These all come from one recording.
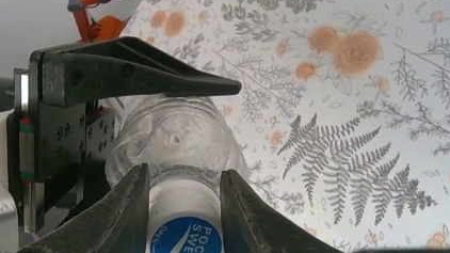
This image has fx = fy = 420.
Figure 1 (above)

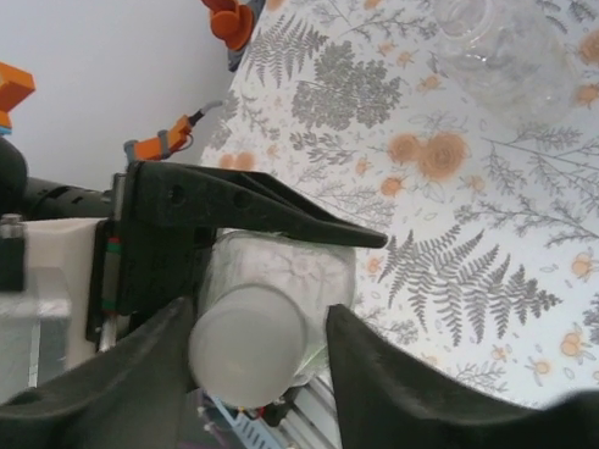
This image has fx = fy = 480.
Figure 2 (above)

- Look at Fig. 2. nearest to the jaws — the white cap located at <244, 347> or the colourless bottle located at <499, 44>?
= white cap
